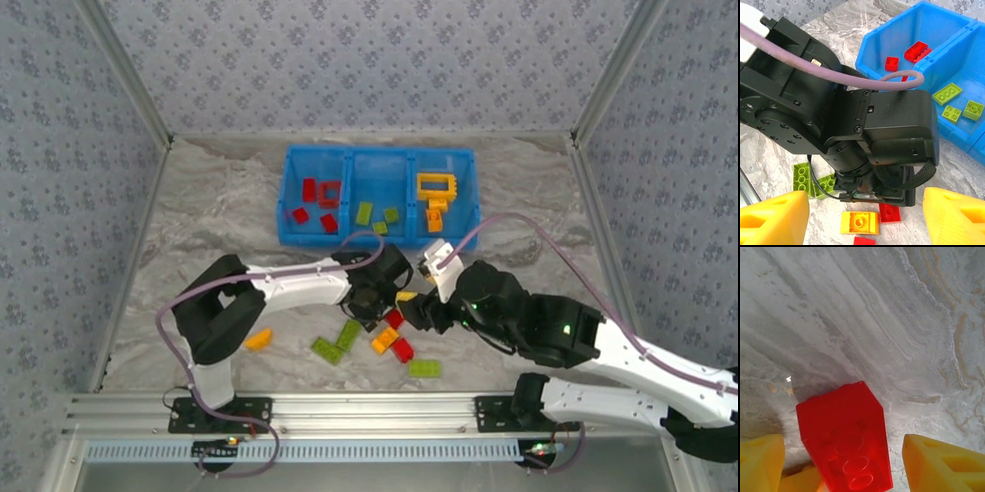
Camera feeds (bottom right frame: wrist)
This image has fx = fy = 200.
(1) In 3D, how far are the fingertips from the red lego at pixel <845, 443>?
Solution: about 0.012 metres
